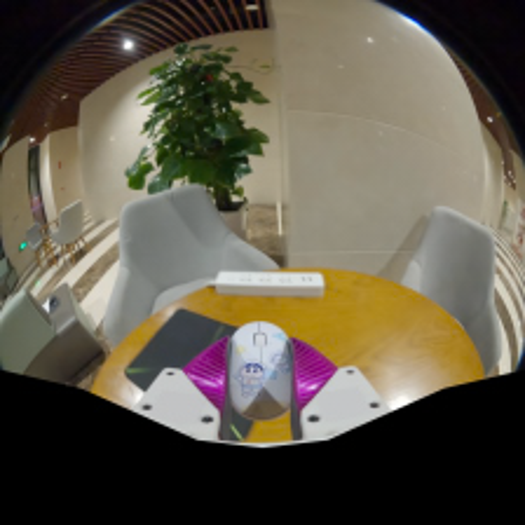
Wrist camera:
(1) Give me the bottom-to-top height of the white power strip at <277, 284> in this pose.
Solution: Roughly 29 millimeters.
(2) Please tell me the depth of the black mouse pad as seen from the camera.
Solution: Roughly 356 millimeters.
